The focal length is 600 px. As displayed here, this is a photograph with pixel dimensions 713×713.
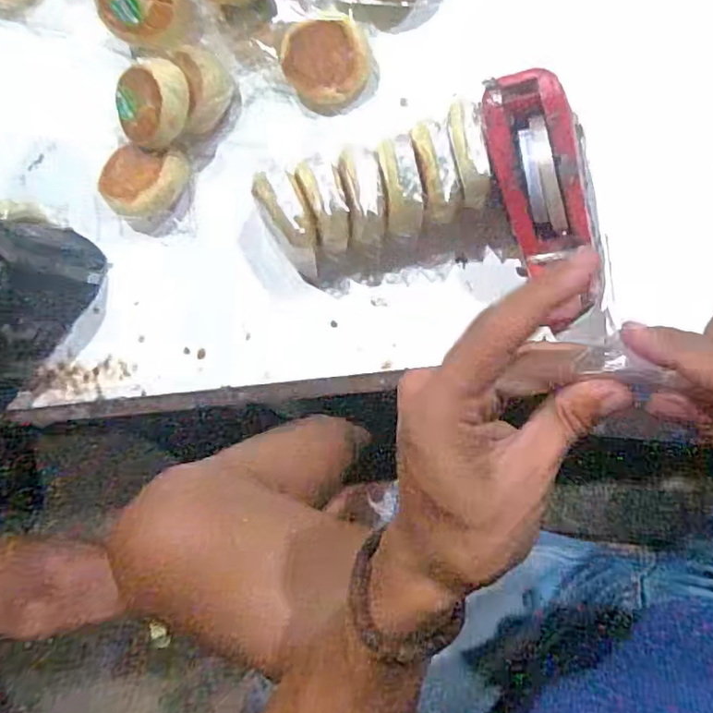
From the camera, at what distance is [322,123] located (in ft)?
1.957

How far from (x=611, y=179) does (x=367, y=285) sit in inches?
10.33

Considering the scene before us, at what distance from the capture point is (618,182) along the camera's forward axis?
20.69 inches

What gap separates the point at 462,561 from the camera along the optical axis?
24.4 centimetres

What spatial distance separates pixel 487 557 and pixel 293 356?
0.421m

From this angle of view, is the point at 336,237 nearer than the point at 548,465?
No

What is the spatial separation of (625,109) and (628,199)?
9.0 cm

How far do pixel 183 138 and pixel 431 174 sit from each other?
10.80 inches

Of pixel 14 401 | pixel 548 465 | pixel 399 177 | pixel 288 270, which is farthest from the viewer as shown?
pixel 14 401

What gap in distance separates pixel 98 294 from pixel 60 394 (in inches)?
4.83

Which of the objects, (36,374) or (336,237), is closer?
(336,237)

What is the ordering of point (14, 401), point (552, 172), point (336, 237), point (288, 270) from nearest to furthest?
point (552, 172), point (336, 237), point (288, 270), point (14, 401)

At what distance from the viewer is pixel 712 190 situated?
0.501 meters

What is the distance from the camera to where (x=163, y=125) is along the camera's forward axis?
59.2 cm

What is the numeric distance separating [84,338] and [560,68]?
58.7 centimetres

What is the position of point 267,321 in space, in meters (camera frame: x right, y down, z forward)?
(-0.091, -0.041, 0.646)

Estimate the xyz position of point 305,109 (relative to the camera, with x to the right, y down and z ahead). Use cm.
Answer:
(-5.3, -25.8, 59.8)

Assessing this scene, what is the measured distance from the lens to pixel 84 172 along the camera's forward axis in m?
0.698

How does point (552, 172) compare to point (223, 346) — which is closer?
point (552, 172)

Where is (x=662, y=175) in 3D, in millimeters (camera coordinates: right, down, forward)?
(289, -170, 515)

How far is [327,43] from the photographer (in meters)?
0.562

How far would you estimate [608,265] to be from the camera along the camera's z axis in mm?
531

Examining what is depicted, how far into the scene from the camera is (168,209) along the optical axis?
653 millimetres
